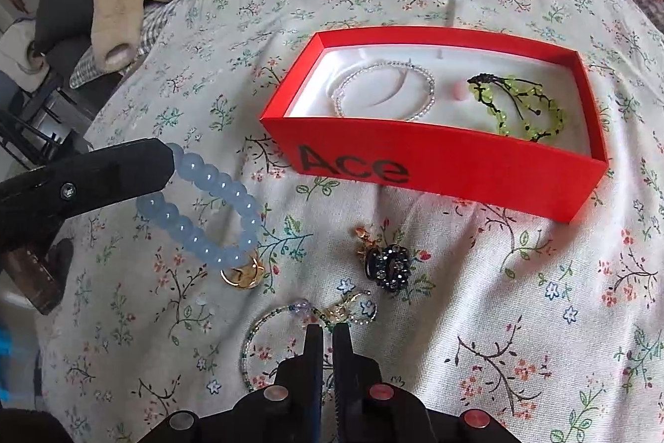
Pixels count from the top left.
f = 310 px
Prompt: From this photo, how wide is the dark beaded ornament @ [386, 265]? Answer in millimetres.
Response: About 22 millimetres.

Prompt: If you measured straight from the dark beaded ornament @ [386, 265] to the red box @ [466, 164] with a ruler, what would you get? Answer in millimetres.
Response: About 64 millimetres.

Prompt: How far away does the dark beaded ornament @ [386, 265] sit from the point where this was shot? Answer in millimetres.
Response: About 151 millimetres.

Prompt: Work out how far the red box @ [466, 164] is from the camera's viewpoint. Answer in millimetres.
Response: About 131 millimetres.

